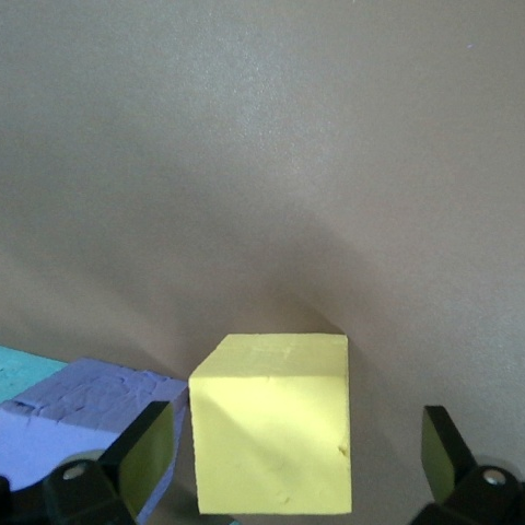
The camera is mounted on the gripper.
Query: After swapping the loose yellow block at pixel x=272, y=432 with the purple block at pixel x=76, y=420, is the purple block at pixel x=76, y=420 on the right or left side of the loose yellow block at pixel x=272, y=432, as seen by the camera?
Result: right
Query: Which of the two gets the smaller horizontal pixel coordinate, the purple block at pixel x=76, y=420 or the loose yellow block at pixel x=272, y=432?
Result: the purple block
